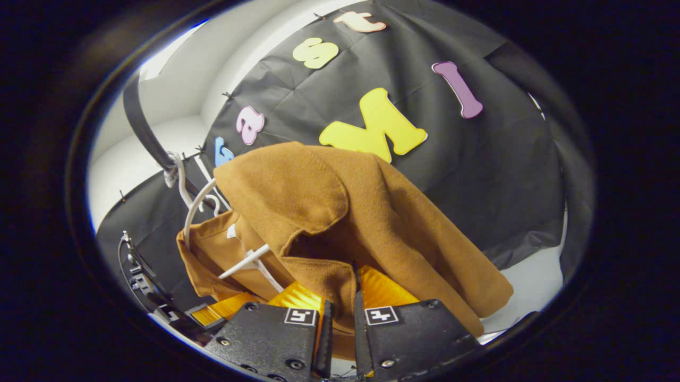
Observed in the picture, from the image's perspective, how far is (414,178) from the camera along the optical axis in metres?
0.639

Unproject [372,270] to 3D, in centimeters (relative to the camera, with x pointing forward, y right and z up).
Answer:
(11.5, 2.3, -6.3)

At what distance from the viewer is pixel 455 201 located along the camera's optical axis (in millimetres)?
628

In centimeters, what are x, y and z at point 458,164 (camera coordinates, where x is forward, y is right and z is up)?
(56.9, 47.2, 14.2)

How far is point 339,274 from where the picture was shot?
97 mm

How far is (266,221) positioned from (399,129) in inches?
24.82

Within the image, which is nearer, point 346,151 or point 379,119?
point 346,151

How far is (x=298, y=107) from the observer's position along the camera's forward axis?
663 mm

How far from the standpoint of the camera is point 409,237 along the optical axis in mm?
110

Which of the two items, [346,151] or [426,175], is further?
[426,175]

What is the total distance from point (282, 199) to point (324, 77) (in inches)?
30.41

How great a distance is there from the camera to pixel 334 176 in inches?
4.27

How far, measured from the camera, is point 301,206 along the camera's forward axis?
4.26 inches

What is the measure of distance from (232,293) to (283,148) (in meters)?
0.216

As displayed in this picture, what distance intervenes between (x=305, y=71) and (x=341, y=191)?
84.9cm

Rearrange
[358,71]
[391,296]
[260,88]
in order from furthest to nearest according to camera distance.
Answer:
[260,88] > [358,71] > [391,296]

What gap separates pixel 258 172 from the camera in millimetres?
111
